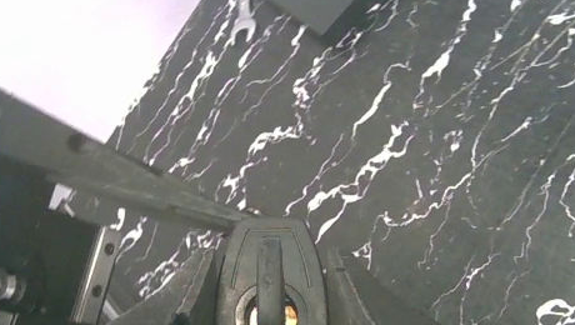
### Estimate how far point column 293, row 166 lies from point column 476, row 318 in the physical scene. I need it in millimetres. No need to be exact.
225

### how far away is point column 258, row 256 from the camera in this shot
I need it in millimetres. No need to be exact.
139

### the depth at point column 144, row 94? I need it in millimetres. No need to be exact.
726

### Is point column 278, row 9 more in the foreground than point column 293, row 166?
No

